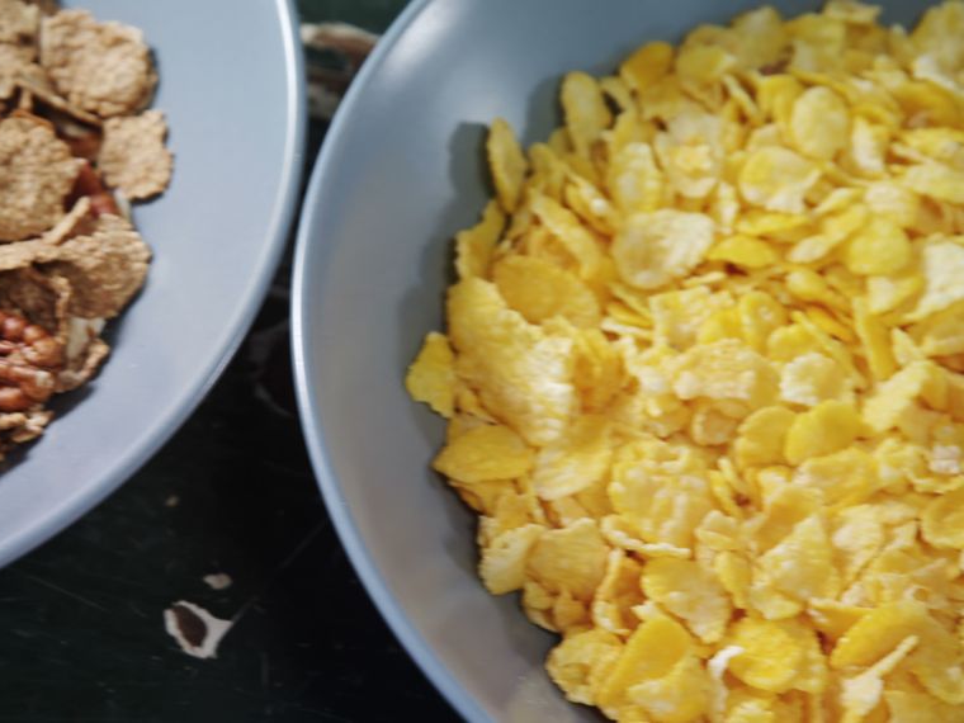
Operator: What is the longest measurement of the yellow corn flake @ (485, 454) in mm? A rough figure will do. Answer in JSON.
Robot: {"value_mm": 17}
